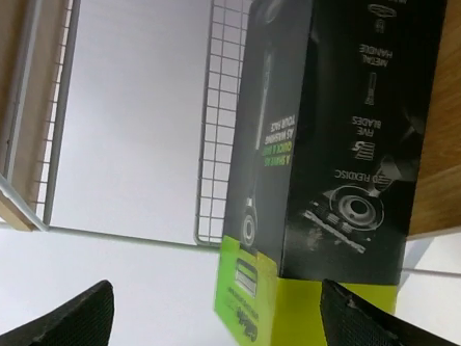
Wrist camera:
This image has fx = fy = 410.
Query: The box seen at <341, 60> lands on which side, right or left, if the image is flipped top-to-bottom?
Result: right
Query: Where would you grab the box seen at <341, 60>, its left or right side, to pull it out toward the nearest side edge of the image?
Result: right
